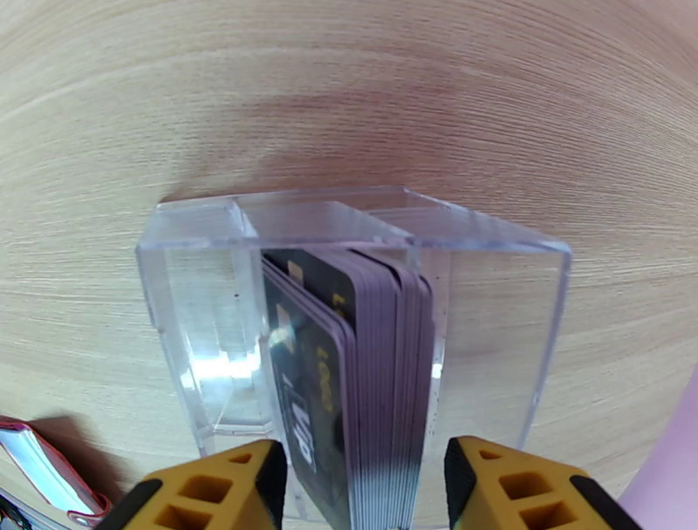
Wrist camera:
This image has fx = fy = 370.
**Question:** Tell me how far into the scene pixel (476, 100) sits, measured from the camera. Answer in inches. Round it. Answer in JSON.
**Answer:** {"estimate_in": 5}

**Question:** Tell me how far into the scene pixel (91, 308) sits, measured from the camera. Answer in inches. Round it. Answer in JSON.
**Answer:** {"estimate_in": 5}

**Question:** Tell me how far into the scene pixel (469, 322) sits, measured from the camera. Answer in inches. Round it. Answer in JSON.
**Answer:** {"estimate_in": 6}

**Question:** Tell me how far into the scene pixel (614, 63) sits, measured from the camera. Answer in inches. Round it. Answer in JSON.
**Answer:** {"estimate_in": 4}

**Question:** Tell me how far into the scene pixel (538, 106) sits, measured from the camera. Answer in inches. Round it. Answer in JSON.
**Answer:** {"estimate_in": 5}

**Question:** Tell me how far into the scene pixel (428, 205) sits, measured from the camera. Answer in inches. Round it. Answer in JSON.
**Answer:** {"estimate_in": 5}

**Question:** Looking at this photo, what's the depth of pixel (480, 272) (inches)? Round it. Answer in JSON.
**Answer:** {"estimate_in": 5}

